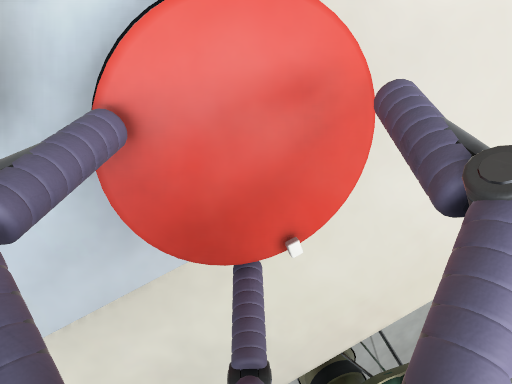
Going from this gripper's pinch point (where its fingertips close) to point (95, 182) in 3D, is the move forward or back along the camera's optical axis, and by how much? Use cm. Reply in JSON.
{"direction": "forward", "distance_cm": 6.5}

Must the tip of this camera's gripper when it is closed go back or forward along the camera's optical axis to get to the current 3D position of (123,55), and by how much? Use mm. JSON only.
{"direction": "back", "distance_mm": 25}

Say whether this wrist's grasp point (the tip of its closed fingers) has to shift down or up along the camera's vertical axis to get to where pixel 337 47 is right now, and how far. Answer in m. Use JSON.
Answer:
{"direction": "up", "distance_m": 0.044}

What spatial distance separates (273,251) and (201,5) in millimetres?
100

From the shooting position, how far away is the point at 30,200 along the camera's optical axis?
74 millimetres

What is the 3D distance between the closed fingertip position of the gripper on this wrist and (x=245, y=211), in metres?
0.020

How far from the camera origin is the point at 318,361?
0.337 metres

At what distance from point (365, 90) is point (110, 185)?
0.101 m

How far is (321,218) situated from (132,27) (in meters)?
0.104

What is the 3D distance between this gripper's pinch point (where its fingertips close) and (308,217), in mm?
41

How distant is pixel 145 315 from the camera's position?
0.816 feet

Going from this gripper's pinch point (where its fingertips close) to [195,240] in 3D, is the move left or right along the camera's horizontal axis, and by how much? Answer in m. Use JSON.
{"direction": "left", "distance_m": 0.019}

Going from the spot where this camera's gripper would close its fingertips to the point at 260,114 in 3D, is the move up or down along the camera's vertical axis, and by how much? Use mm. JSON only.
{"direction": "up", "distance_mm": 21}

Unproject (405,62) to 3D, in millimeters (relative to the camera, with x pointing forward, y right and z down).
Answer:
(227, 97, -84)

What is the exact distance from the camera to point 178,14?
0.344 feet

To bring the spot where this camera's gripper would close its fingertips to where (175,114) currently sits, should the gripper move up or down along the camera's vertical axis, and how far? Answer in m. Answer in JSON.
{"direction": "up", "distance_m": 0.019}

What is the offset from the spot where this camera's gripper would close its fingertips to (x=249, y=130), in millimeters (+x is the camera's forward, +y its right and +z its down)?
(-2, 3, -15)

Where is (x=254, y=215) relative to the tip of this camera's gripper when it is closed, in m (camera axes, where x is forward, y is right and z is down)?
(0.015, 0.004, 0.017)

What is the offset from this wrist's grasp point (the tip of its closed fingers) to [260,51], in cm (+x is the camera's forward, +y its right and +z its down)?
(-1.3, 0.6, -4.0)

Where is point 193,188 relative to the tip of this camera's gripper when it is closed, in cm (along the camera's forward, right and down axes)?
(0.1, -1.8, 0.6)
